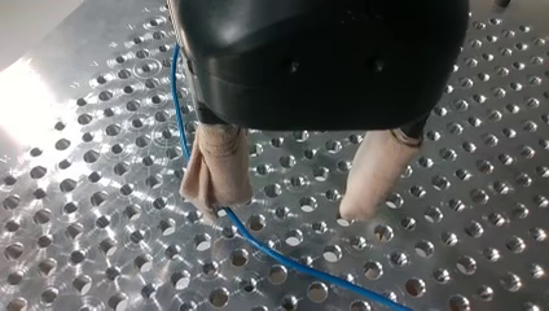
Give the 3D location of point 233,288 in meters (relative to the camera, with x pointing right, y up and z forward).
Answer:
(-0.021, -0.055, 0.181)

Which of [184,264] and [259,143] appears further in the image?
[259,143]

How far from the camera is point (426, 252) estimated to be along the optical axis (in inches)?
7.50

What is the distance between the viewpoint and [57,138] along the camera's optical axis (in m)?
0.226

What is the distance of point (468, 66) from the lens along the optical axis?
258 mm

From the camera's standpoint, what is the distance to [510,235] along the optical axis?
0.641 feet

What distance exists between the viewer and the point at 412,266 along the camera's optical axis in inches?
7.35

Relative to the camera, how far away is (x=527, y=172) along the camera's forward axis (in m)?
0.215

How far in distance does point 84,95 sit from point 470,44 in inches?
10.10

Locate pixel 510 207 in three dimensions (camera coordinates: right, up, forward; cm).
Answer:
(11.9, -2.1, 20.3)

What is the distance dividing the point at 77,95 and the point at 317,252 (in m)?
0.175

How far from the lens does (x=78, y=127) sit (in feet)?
0.755

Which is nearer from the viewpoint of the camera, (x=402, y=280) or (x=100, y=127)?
(x=402, y=280)

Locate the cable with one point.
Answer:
(279, 254)

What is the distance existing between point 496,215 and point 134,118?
206mm

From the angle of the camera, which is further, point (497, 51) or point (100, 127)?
point (497, 51)

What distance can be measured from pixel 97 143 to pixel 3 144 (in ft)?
0.175

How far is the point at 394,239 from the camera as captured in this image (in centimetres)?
19.4
